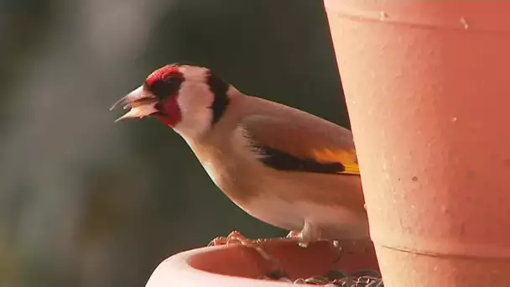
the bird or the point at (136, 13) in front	the bird
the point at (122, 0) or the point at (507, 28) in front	the point at (507, 28)
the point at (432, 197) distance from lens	286mm
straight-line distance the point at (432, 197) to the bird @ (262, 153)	144mm
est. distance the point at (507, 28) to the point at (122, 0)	332mm
